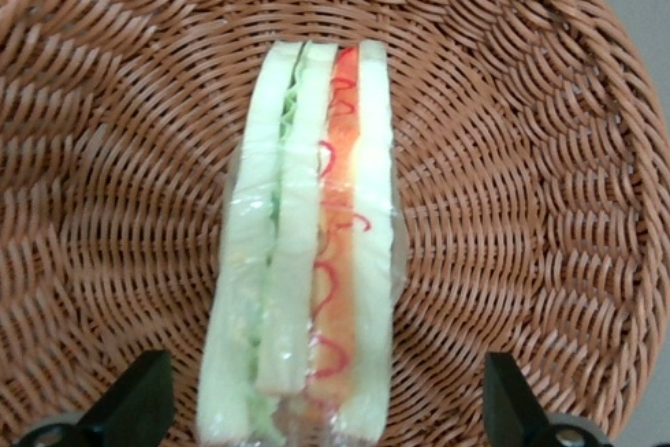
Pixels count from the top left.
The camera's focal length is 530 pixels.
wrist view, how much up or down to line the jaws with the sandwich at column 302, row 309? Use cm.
2.4 up
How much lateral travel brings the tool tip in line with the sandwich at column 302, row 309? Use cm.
0.6 to the left
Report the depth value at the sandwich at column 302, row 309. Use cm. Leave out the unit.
14.1
